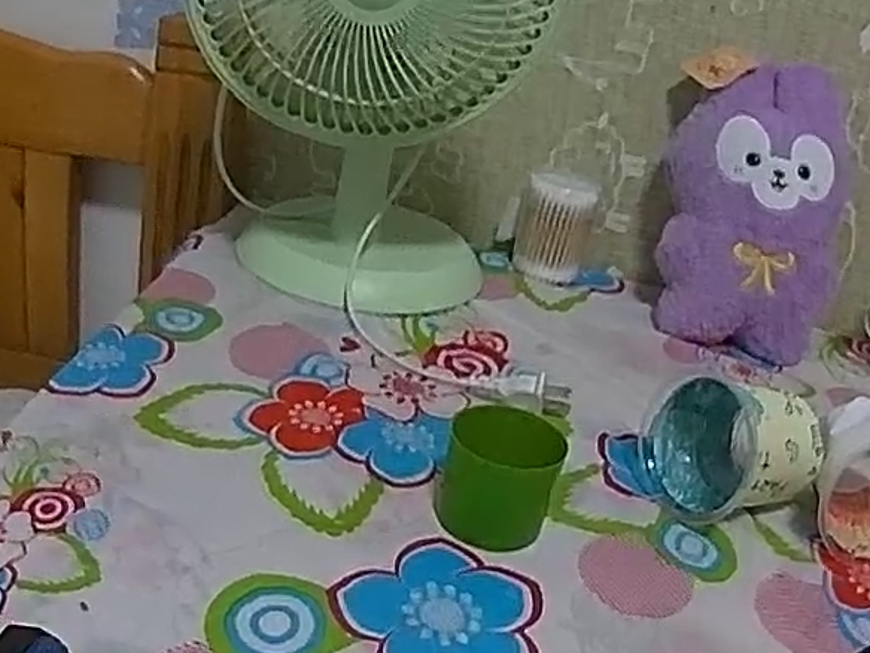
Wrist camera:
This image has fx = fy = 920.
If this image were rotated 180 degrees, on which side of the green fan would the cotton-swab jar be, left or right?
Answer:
Left
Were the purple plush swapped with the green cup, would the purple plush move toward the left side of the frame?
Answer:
Yes
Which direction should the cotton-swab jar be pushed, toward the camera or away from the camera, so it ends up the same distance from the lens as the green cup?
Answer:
Toward the camera
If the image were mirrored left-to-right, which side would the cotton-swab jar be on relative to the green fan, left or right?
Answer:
Left
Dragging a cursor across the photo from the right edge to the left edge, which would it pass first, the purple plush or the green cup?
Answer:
The purple plush
